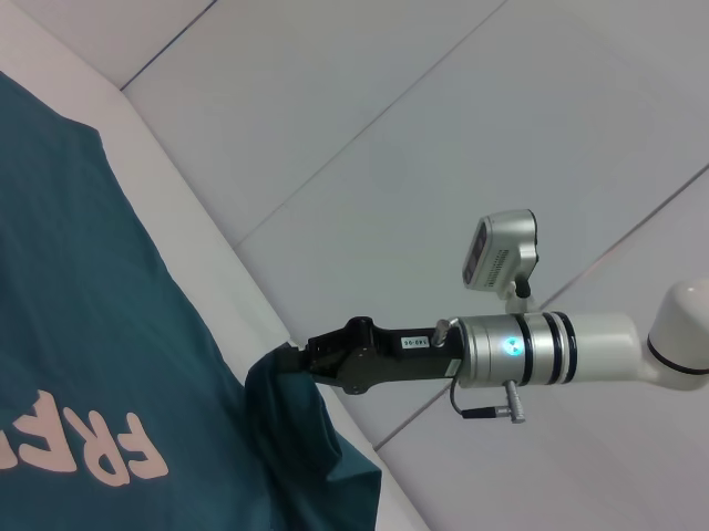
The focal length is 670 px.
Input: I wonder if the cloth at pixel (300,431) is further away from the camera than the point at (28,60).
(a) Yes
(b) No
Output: (b) No
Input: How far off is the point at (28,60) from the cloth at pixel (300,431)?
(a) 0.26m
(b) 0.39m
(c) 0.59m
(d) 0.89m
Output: (c) 0.59m
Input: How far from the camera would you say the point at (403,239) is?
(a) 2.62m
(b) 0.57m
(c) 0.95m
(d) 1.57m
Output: (c) 0.95m
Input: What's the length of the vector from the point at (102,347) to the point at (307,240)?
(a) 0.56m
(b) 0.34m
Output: (a) 0.56m
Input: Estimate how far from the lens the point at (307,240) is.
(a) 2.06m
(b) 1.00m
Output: (b) 1.00m
